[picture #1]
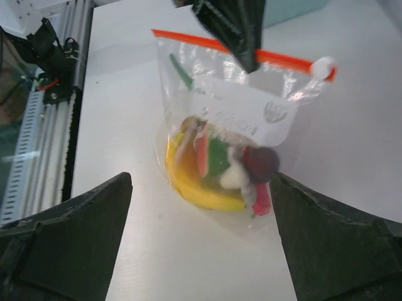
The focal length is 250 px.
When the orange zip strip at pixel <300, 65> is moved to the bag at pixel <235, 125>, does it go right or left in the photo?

Left

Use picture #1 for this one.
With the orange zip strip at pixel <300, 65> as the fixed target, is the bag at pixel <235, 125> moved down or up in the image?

Up

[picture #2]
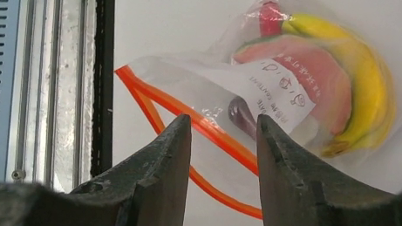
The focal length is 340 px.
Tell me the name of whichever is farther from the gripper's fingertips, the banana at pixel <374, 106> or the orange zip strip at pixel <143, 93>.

The banana

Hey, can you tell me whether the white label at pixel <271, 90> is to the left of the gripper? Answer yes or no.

No

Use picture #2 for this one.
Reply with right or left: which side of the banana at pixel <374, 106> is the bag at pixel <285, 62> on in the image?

Left

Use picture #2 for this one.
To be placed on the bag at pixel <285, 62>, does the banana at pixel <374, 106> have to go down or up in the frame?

Up

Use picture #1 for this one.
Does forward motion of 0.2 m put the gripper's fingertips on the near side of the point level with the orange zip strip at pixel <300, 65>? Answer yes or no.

No

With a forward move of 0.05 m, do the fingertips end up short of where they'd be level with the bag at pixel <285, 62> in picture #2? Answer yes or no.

Yes

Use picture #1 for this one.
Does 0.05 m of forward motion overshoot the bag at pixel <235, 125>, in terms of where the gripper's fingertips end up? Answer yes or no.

No

